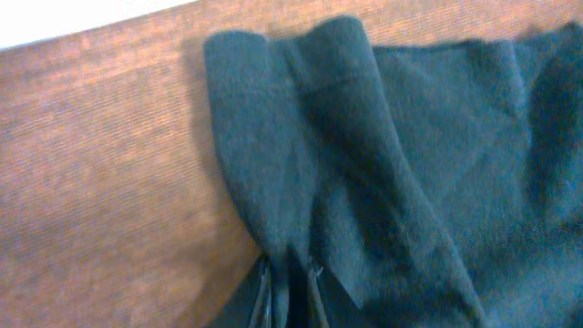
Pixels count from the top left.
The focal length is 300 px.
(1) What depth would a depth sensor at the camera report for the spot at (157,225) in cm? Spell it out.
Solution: Ten centimetres.
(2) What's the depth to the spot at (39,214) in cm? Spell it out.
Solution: Ten centimetres.
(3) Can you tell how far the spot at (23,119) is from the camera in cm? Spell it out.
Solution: Ten centimetres.
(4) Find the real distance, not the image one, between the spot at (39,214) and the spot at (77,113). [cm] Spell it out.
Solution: Four centimetres.
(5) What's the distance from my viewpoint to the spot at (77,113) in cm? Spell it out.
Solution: Eleven centimetres.
